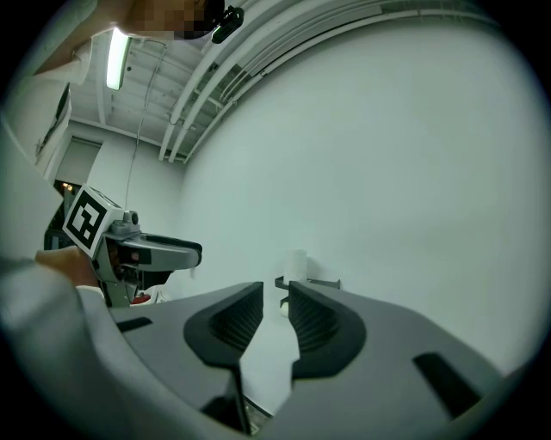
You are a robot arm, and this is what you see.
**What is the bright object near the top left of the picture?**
A ceiling light

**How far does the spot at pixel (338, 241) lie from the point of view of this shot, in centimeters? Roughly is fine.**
around 34 cm

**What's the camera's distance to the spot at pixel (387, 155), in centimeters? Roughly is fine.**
around 28 cm

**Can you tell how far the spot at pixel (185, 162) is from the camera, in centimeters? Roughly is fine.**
around 171 cm

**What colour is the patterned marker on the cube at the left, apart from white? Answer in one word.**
Black

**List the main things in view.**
Gripper jaws, a second gripper-like device, a person, a wall, ceiling pipes, a light

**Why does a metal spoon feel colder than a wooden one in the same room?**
Metal conducts heat away from your hand faster than wood does.

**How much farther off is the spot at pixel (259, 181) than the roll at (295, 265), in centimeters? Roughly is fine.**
around 26 cm

